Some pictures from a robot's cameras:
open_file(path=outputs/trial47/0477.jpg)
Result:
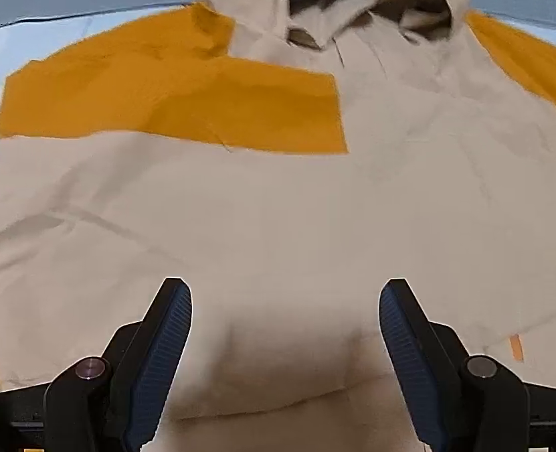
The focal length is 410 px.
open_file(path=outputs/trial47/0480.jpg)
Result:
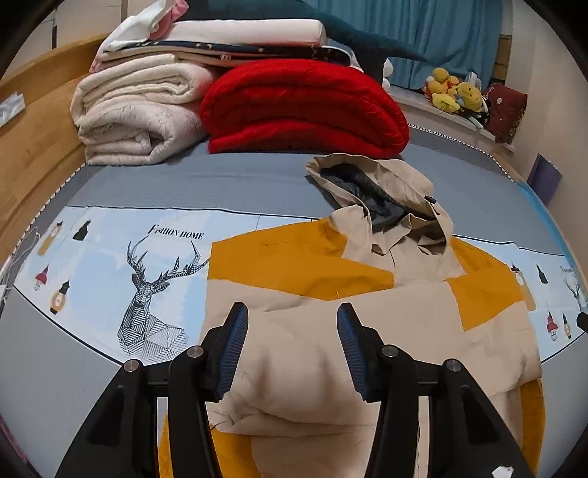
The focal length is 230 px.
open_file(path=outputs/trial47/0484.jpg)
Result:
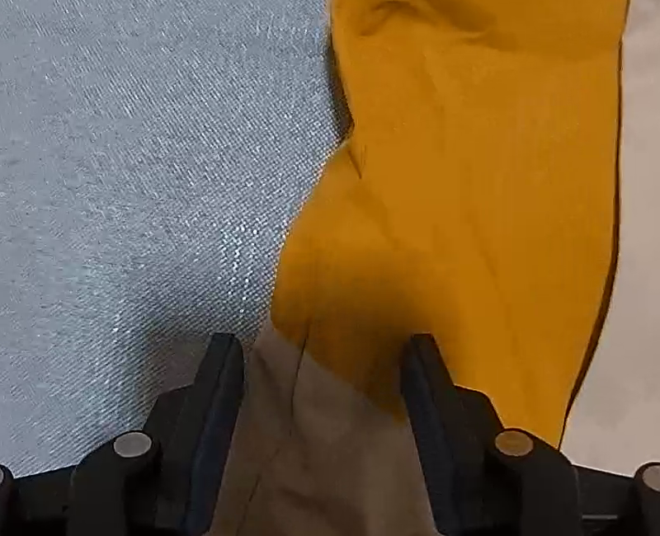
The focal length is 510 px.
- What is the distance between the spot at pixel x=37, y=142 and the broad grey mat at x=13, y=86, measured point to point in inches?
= 1.0
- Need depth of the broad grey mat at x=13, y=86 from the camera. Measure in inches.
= 5.4
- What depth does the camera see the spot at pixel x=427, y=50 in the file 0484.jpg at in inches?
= 5.1
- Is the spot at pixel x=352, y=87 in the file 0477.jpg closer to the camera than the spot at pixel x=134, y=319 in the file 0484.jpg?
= Nope.
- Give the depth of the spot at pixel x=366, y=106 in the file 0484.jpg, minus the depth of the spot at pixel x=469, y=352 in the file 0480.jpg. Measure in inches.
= -4.2
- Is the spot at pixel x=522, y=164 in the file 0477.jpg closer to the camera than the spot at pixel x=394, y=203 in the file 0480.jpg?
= Yep.
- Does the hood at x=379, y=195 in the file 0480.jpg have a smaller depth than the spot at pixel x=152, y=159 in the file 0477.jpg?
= Nope.
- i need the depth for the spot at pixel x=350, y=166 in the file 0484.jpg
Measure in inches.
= 4.8
